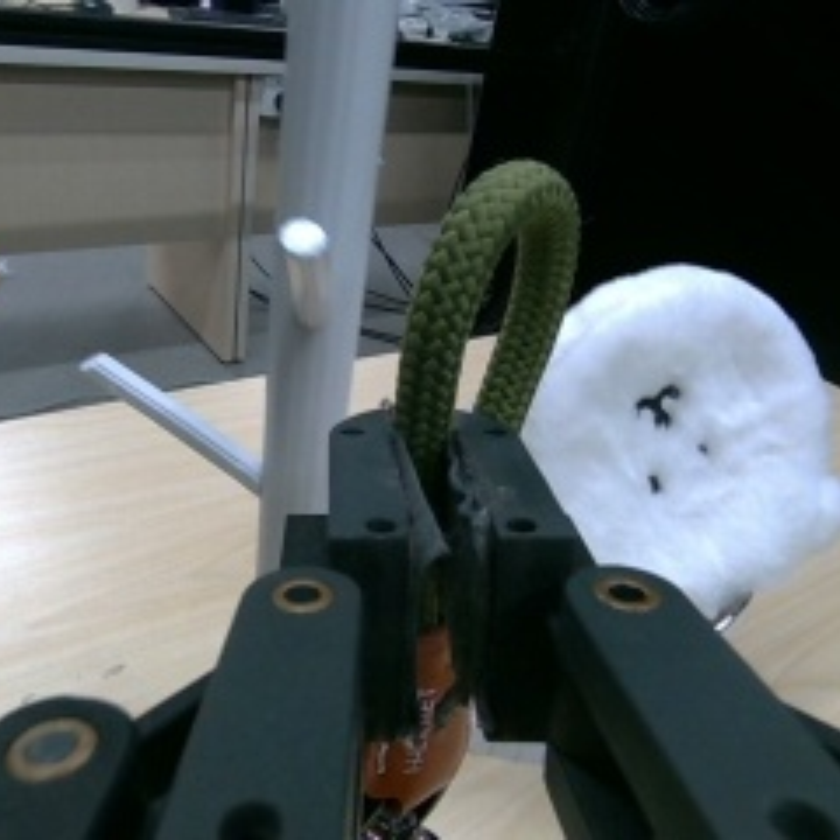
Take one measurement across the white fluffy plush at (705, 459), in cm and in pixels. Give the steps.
Physical size ≈ 12.8 cm
Edge pixels: (603, 288), (777, 580)
Size in pixels = sqrt((777 - 603)^2 + (580 - 288)^2) = 340 px
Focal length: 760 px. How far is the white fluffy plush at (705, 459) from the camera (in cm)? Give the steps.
Distance from the camera = focal length * physical size / size in pixels = 760 * 12.8 / 340 = 28.6 cm
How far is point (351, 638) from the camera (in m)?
0.066
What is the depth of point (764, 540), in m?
0.282
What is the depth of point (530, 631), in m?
0.081
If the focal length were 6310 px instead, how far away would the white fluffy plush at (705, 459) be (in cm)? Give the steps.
Distance from the camera = focal length * physical size / size in pixels = 6310 * 12.8 / 340 = 237.6 cm
